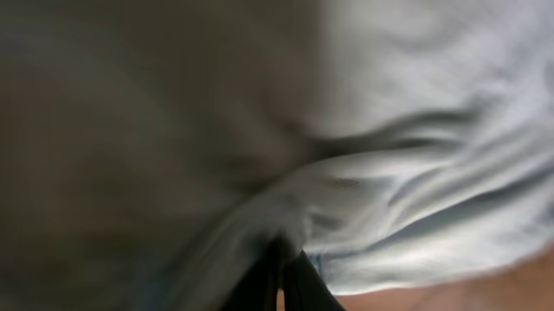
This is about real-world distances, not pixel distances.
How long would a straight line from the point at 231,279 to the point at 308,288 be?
It comes to 1.5 in.
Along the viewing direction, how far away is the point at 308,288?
Maybe 2.4 in.
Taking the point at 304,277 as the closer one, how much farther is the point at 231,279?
I'd say 0.9 in.
